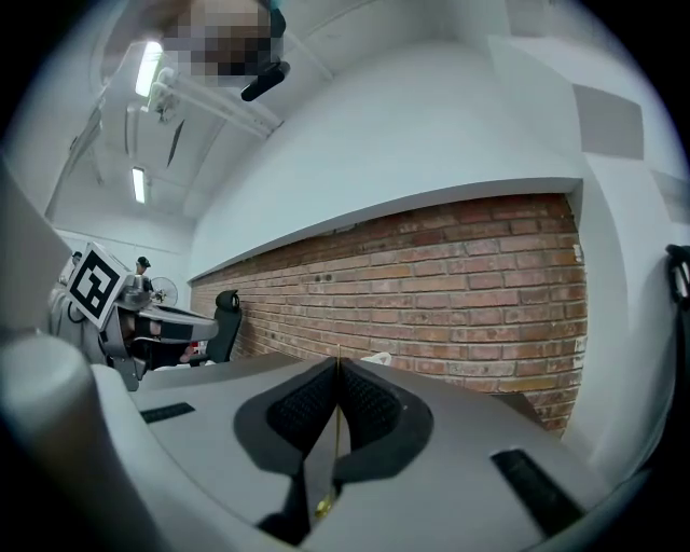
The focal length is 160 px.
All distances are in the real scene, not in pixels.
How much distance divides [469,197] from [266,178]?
129.7 centimetres

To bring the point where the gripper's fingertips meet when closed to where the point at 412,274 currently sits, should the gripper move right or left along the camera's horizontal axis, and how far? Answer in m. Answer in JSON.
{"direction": "right", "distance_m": 0.263}

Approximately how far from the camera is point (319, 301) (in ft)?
2.622

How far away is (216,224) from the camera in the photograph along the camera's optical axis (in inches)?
67.69

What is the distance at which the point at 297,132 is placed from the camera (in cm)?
97.9

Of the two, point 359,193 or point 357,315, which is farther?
point 357,315

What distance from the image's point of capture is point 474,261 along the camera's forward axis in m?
0.462

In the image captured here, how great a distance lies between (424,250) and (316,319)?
0.581m

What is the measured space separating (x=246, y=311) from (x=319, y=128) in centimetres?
143.9

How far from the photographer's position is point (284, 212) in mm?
851

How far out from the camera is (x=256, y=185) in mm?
1173

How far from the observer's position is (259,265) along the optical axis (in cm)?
117.6

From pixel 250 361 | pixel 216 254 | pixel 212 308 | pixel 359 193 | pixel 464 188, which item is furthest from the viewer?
pixel 212 308

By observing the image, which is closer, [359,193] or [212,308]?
[359,193]

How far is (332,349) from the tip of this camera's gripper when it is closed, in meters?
0.675

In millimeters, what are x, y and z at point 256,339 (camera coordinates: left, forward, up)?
(646, 1083, -454)

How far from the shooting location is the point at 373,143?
0.578 meters

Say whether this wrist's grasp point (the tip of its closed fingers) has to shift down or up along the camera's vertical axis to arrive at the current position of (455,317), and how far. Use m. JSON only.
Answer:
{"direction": "down", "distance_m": 0.080}

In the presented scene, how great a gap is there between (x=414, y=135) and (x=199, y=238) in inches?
131.33

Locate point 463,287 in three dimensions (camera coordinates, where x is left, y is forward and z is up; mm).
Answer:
(-401, 476, -32)

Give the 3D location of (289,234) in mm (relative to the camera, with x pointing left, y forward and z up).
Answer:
(278, 803, 223)

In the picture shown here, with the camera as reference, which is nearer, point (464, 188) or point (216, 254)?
point (464, 188)

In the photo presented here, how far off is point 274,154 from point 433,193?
131.3 centimetres

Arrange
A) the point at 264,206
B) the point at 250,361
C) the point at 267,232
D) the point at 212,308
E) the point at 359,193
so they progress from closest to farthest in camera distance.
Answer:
the point at 359,193, the point at 250,361, the point at 267,232, the point at 264,206, the point at 212,308

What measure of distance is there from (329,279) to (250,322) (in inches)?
32.58

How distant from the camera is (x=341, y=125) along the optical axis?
0.711 m

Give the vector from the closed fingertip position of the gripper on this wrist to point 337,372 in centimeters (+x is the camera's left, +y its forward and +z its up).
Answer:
(-0.3, -0.5, -1.1)
